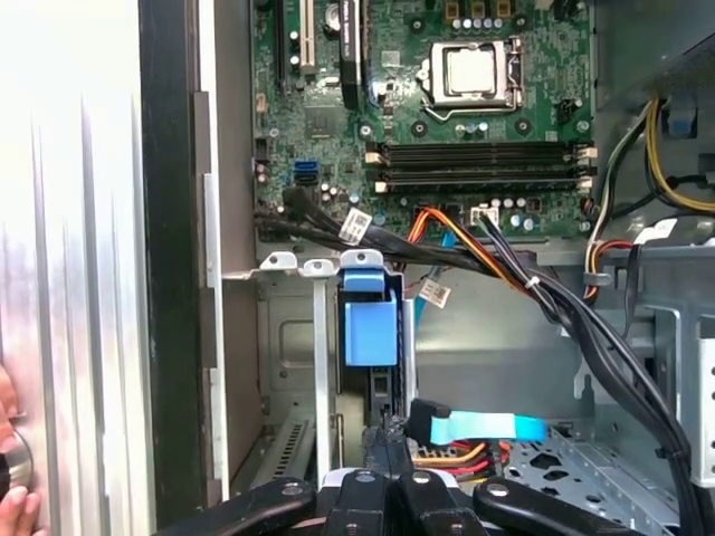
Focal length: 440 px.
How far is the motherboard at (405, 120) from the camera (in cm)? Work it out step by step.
Physical size ≈ 24.3 cm
Opposite edges: (255, 120), (591, 120)
Size in the image = 591 - 255 = 336 px
Depth = focal length * physical size / size in the image = 440 * 24.3 / 336 = 31.8 cm
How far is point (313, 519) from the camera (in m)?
0.10
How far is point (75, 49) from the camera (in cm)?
33.8
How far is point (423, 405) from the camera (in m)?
0.15
